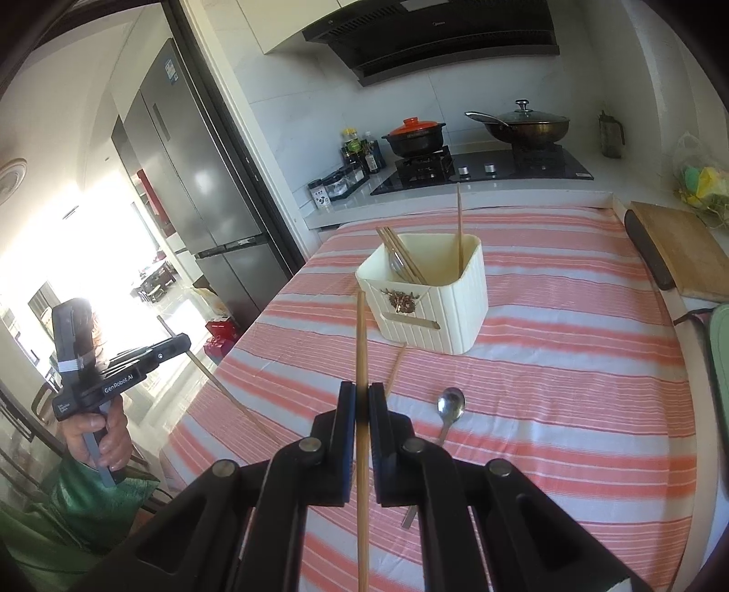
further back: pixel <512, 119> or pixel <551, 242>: Pixel <512, 119>
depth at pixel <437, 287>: 31.3 cm
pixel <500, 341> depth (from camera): 36.6 cm
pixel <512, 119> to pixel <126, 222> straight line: 593.0 cm
